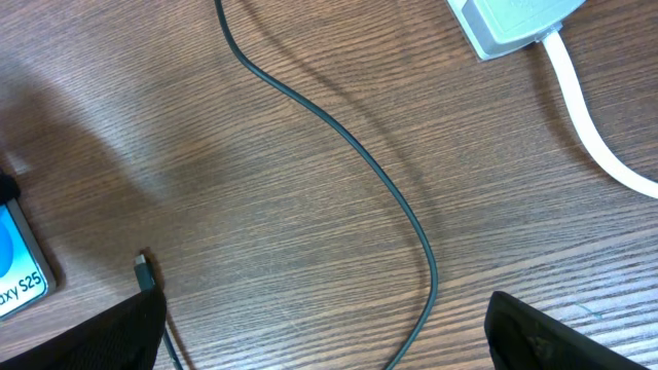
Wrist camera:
Moving the phone @ x=28, y=283 toward the charger @ x=506, y=25: is that a move to the left or to the right in this view?

right

Gripper should avoid the charger @ x=506, y=25. Up or down in the image?

down

Hey, if I nudge the gripper 5 centimeters forward, are the fingertips going to end up past the charger @ x=506, y=25?

No.

In the frame, which way do you look from the phone @ x=28, y=283 to find the charger @ x=506, y=25: down or up?

up

Is 4 centimeters forward too short, in the sense that the gripper's fingertips would stop short of the phone @ x=28, y=283?

Yes.

